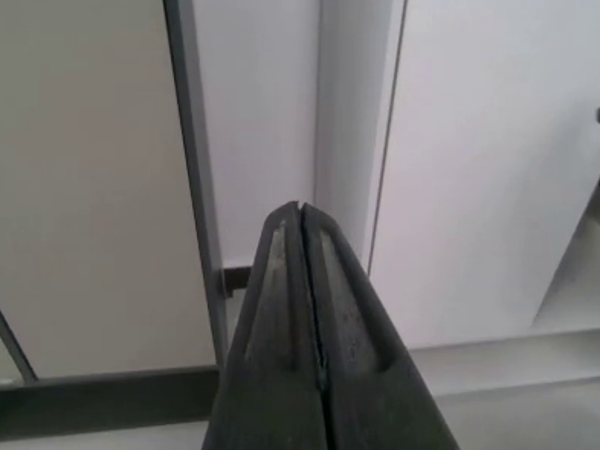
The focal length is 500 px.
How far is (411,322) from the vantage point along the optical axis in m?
0.59

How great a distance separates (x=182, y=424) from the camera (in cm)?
65.8

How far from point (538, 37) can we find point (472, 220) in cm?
17.6

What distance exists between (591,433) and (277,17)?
67.1 centimetres

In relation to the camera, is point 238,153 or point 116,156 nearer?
point 116,156

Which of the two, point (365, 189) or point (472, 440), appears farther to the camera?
point (472, 440)

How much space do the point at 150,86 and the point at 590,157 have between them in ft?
1.32

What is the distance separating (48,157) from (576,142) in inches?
18.45

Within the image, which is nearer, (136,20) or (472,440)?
(136,20)

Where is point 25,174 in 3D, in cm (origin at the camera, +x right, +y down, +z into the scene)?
(-23.5, -4.3, 40.9)

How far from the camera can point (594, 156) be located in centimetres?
48.8

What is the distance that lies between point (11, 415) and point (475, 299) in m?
0.61

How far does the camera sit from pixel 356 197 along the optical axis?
1.681 ft

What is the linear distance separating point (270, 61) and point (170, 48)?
10.96 inches

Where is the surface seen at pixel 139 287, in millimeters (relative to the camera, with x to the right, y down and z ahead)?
(-164, 64, 496)

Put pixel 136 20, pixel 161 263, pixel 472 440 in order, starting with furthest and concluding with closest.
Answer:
pixel 472 440 → pixel 161 263 → pixel 136 20

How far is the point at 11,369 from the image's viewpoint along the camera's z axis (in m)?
0.54

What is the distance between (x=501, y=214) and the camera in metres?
0.51

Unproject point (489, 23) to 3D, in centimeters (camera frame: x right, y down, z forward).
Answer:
(14.3, -15.3, 39.4)

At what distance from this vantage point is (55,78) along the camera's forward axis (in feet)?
1.21

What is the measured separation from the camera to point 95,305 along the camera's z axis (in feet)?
1.65

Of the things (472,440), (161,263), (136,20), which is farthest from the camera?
(472,440)

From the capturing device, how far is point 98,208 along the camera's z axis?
0.44m
